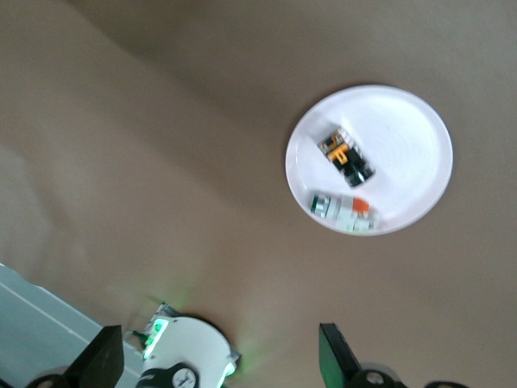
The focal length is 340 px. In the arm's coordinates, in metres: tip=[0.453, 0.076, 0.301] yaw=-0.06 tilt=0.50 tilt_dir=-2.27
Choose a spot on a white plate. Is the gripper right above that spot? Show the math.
White plate: pixel (399, 133)
Spot straight below the gripper: (305, 145)
Gap right in the image ≈ 0.103 m
Gap up in the image ≈ 0.022 m
Image right, in the arm's axes = (cos(yaw), sin(yaw)) = (cos(-0.06), sin(-0.06)) = (0.998, -0.060)
Image up, in the arm's axes = (-sin(yaw), cos(yaw)) = (0.060, 0.998)
Move = gap right × image right + gap up × image up = 0.103 × (0.998, -0.060) + 0.022 × (0.060, 0.998) = (0.104, 0.016) m
Target = tip + move = (0.453, 0.076) + (0.104, 0.016) = (0.557, 0.092) m
Distance to move = √(0.104² + 0.016²) = 0.105 m
Lined up (within 0.02 m)? 0.105 ≥ 0.02, so no
